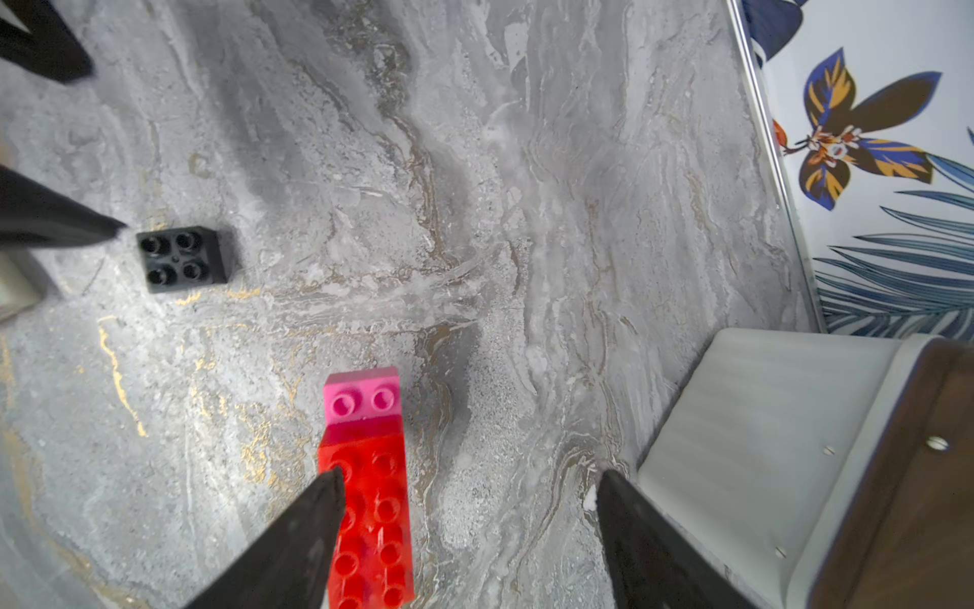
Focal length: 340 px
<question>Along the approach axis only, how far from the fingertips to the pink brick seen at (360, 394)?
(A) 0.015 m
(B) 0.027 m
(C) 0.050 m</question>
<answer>(C)</answer>
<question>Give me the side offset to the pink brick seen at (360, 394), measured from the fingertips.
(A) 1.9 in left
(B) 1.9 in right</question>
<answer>(A)</answer>
